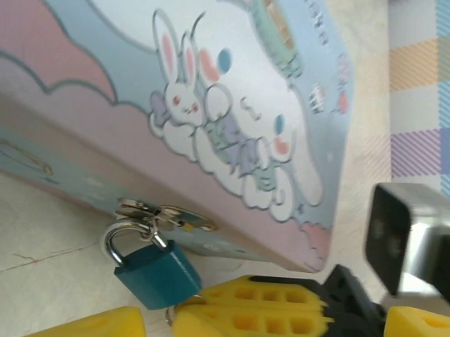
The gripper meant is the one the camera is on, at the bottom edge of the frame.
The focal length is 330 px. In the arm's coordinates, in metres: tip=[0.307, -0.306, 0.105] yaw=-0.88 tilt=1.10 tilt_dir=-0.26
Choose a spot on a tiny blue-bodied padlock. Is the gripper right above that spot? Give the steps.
Tiny blue-bodied padlock: pixel (157, 273)
Spot straight below the gripper: (134, 301)
Gap right in the picture ≈ 0.002 m
Gap up in the picture ≈ 0.012 m
Picture right, in the arm's axes = (cos(yaw), sin(yaw)) = (cos(-0.88), sin(-0.88)) = (0.637, -0.771)
Picture up, in the arm's axes = (-sin(yaw), cos(yaw)) = (0.771, 0.637)
Move = gap right × picture right + gap up × picture up = 0.002 × (0.637, -0.771) + 0.012 × (0.771, 0.637) = (0.011, 0.006) m
New position = tip + move = (0.307, -0.306) + (0.011, 0.006) = (0.318, -0.300) m
Length of the move = √(0.011² + 0.006²) = 0.013 m
Lined up (within 0.02 m)? 0.013 < 0.02, so yes
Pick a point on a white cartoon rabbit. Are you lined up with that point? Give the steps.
White cartoon rabbit: pixel (251, 109)
Spot straight below the gripper: (134, 301)
Gap right in the picture ≈ 0.009 m
Gap up in the picture ≈ 0.068 m
Picture right, in the arm's axes = (cos(yaw), sin(yaw)) = (cos(-0.88), sin(-0.88)) = (0.637, -0.771)
Picture up, in the arm's axes = (-sin(yaw), cos(yaw)) = (0.771, 0.637)
Move = gap right × picture right + gap up × picture up = 0.009 × (0.637, -0.771) + 0.068 × (0.771, 0.637) = (0.058, 0.036) m
New position = tip + move = (0.307, -0.306) + (0.058, 0.036) = (0.365, -0.270) m
Length of the move = √(0.058² + 0.036²) = 0.068 m
Lined up (within 0.02 m)? 0.068 ≥ 0.02, so no
